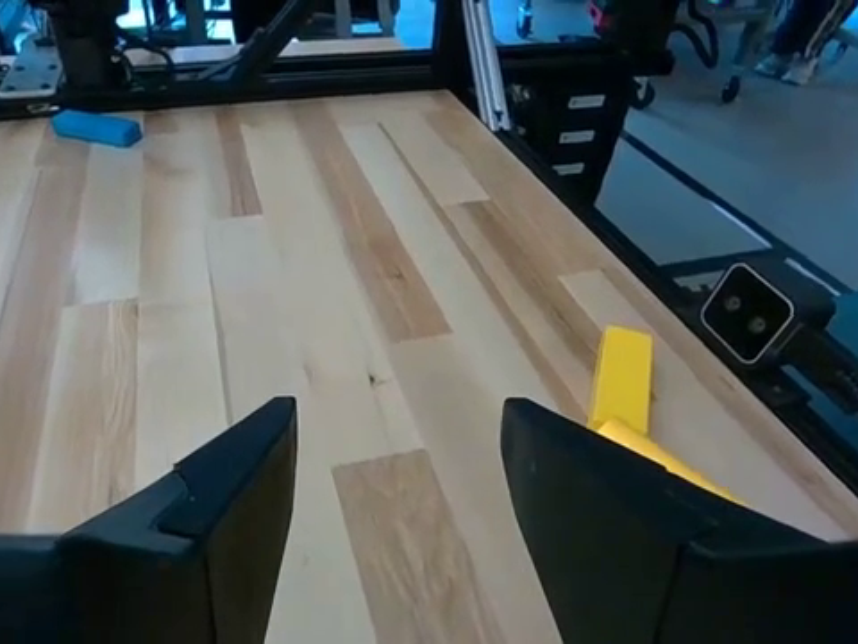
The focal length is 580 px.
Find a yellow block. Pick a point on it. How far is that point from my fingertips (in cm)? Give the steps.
Where the fingertips would meet: at (402, 429), depth ≈ 11.0 cm
Yellow block: at (622, 372), depth ≈ 29.6 cm
Forward = object depth − fingertip depth = 29.6 − 11.0 = 18.6 cm
Right of the fingertips ≈ 13.0 cm
Down from the fingertips ≈ 0.4 cm
Total distance = √(forward² + right² + down²) = √(18.6² + 13.0² + 0.4²) = 22.7 cm
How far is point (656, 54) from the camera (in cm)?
64.7
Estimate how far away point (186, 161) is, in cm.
48.1
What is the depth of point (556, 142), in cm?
68.5
